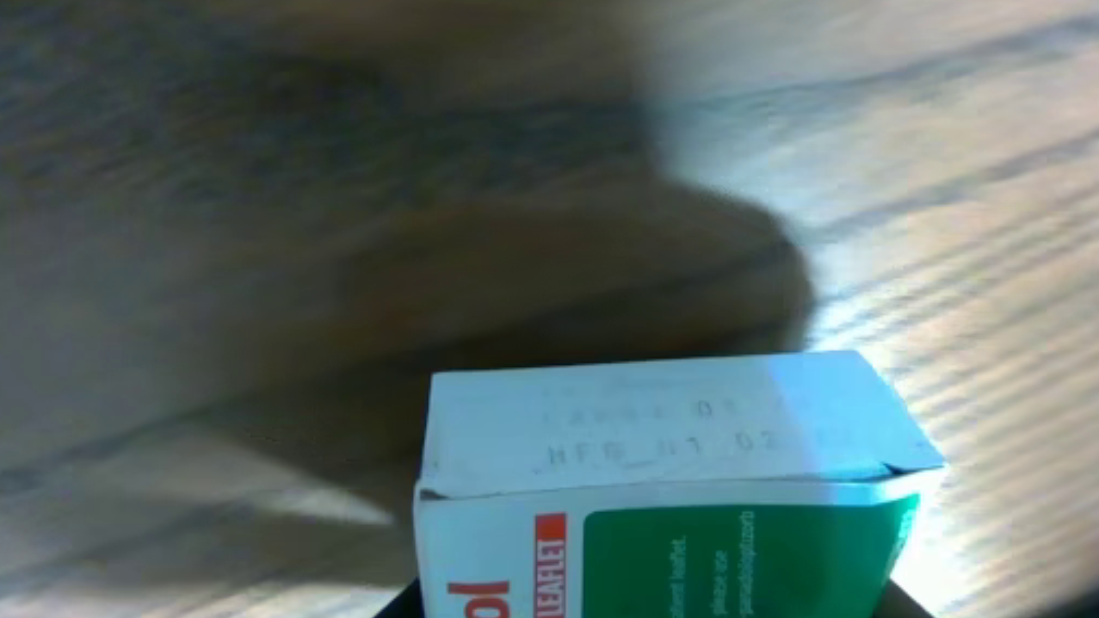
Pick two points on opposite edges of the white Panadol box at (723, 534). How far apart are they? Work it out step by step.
True size ≈ 4.4 cm
Opposite edges: (419, 540), (906, 531)
Size in the image = √((906 - 419)² + (540 - 531)²) = 487 px
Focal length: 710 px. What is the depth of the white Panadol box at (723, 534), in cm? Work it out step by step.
Distance = focal length × true size / size in the image = 710 × 4.4 / 487 = 6.4 cm
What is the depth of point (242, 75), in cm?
6.0
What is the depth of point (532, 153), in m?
0.071
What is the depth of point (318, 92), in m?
0.063
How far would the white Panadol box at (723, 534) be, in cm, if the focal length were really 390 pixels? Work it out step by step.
Distance = focal length × true size / size in the image = 390 × 4.4 / 487 = 3.5 cm
